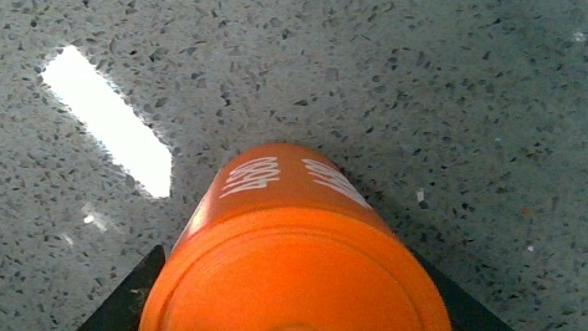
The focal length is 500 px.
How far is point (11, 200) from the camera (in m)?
0.152
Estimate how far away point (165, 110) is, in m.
0.146
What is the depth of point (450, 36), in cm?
13.8
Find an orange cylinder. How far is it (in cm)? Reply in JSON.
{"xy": [294, 322], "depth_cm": 6.9}
